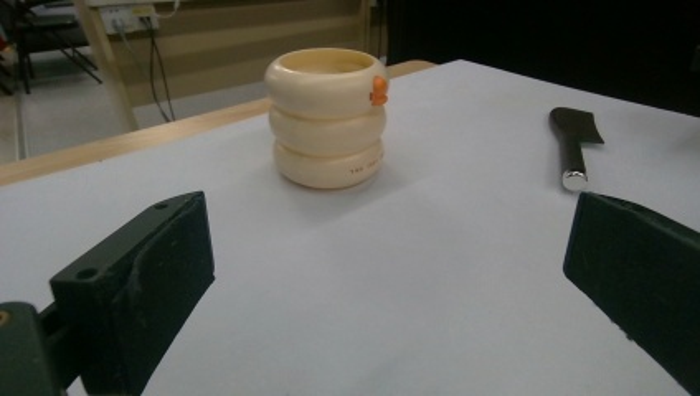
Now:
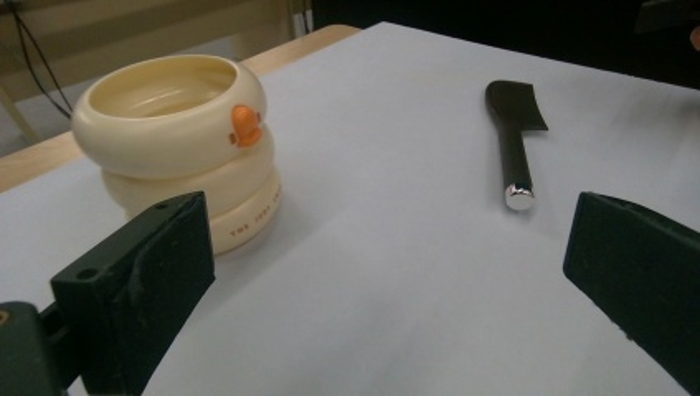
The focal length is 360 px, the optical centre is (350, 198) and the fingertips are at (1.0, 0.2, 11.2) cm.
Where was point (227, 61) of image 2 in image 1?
[363, 54]
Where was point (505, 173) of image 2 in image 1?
[563, 165]
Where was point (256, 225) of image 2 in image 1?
[368, 170]
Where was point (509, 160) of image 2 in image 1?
[567, 155]
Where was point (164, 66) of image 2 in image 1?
[318, 54]
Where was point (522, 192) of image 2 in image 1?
[577, 174]
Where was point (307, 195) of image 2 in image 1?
[400, 164]
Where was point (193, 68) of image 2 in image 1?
[335, 59]
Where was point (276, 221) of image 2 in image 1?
[377, 176]
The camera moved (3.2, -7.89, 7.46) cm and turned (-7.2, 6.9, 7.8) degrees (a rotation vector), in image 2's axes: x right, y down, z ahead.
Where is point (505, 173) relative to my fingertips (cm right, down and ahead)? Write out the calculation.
Same point in image 1: (563, 165)
Lens distortion: small
Corrected for the turn = (563, 165) rotated by (7.2, -6.9, -7.8) degrees = (503, 97)
Disparity in y = 97 - 173 = -76 px
Pixels from centre = 97 - 198 = -101 px
Depth = (focal length × move down - pixels from centre × move ahead) / disparity = (360 × (-7.89) - (-101) × 7.46) / (-76) = (-2840.4 - (-753.46)) / (-76) = -2086.94 / (-76) = 27.5 cm
Right of the camera ≈ 12.0 cm
Down from the camera ≈ -1.9 cm
From the fingertips = (right, down, depth) - fingertips = (12.0, -1.9, 27.5) - (1.0, 0.2, 11.2) = (11.0, -2.1, 16.3) cm
If I closed now, would that point be between the fingertips? no
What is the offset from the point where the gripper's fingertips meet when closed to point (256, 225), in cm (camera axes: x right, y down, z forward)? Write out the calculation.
Same point in image 1: (368, 170)
Lens distortion: small
Corrected for the turn = (368, 170) rotated by (7.2, -6.9, -7.8) degrees = (317, 125)
Disparity in y = 125 - 225 = -100 px
Pixels from centre = 125 - 198 = -73 px
Depth = (focal length × move down - pixels from centre × move ahead) / disparity = (360 × (-7.89) - (-73) × 7.46) / (-100) = (-2840.4 - (-544.58)) / (-100) = -2295.82 / (-100) = 23.0 cm
Right of the camera = (x - centre x) × depth / focal length = (256 - 350) × 23.0 / 360 = -6.0 cm
Down from the camera = (y - centre y) × depth / focal length = (225 - 198) × 23.0 / 360 = 1.7 cm
From the fingertips = (right, down, depth) - fingertips = (-6.0, 1.7, 23.0) - (1.0, 0.2, 11.2) = (-7.0, 1.5, 11.8) cm
If I closed now, would that point be between the fingertips? no
